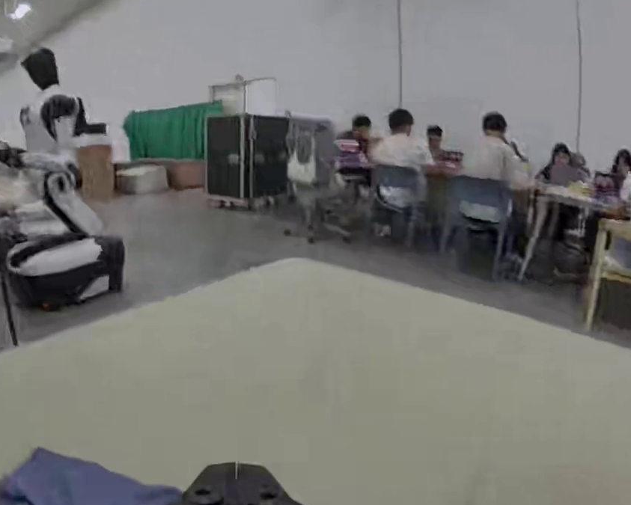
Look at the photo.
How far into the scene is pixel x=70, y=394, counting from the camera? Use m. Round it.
0.7
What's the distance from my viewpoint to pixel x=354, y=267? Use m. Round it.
3.3
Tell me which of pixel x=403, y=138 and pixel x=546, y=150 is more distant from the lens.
pixel x=546, y=150
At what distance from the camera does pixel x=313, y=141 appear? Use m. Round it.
3.7
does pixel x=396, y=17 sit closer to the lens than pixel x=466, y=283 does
no
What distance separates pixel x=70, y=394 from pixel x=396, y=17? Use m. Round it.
6.6
